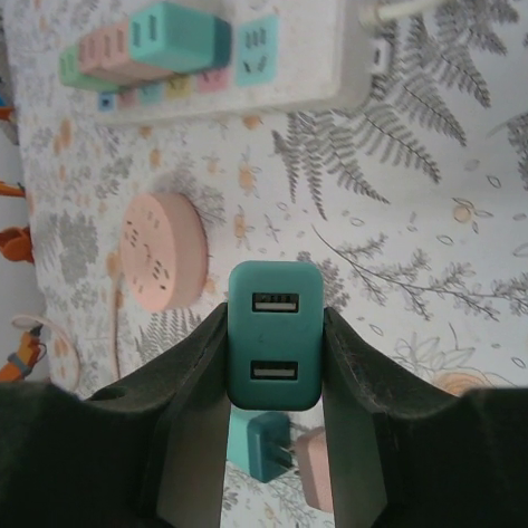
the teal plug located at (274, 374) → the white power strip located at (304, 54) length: 6.5in
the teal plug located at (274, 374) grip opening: 1.0in
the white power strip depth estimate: 8.5in
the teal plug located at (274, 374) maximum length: 1.6in
